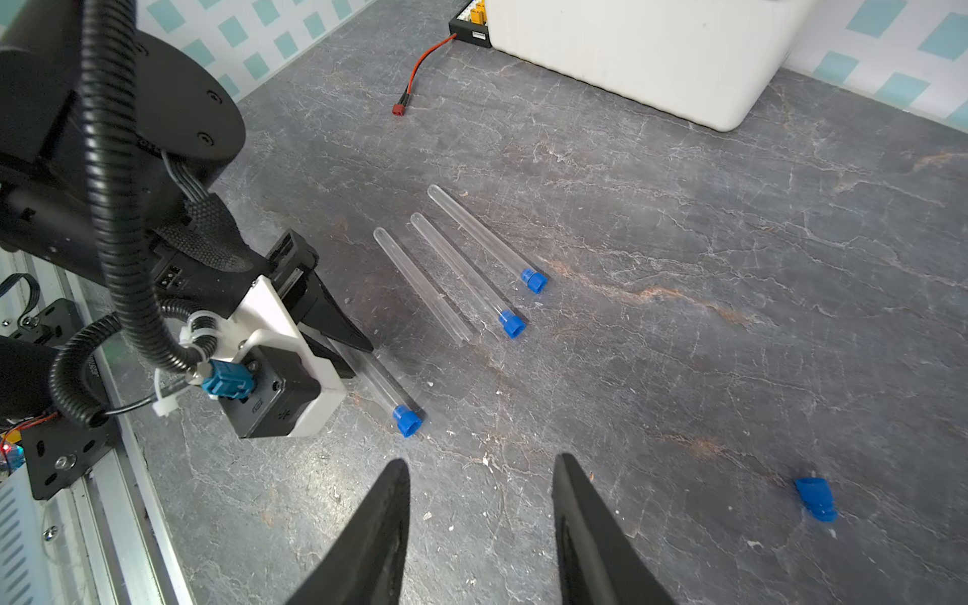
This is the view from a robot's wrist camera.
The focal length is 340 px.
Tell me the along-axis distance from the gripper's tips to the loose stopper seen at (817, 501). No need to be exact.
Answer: 0.07 m in the pointing direction.
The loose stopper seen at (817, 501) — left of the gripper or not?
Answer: no
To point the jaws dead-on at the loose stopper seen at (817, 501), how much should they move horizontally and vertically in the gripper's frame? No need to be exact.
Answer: Move the gripper 0.21 m right and 0.11 m down.
